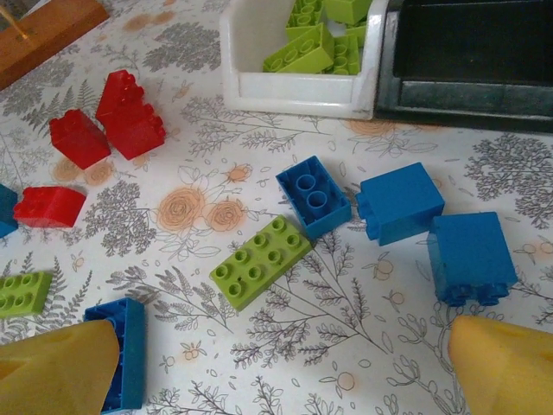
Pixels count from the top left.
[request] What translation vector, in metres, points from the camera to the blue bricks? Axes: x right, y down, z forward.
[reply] (0.070, -0.002, 0.193)
